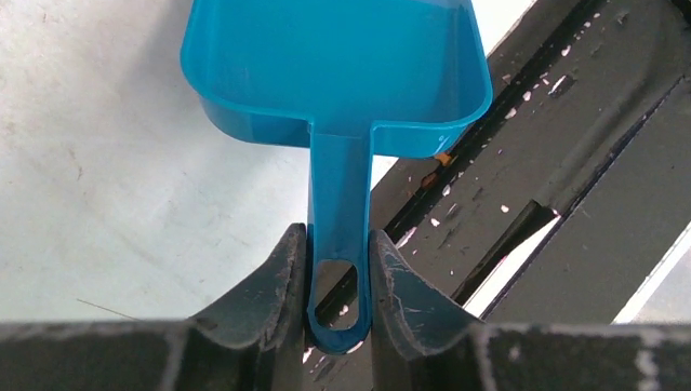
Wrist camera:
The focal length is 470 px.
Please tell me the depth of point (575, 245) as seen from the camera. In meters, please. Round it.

0.25 meters.

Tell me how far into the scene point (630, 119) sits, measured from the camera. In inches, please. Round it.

10 inches.

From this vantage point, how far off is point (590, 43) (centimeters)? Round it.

25 centimeters.

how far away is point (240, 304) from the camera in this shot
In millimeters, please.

87 millimeters.

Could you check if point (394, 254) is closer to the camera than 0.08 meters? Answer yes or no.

No.

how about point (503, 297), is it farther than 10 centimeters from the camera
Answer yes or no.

Yes.

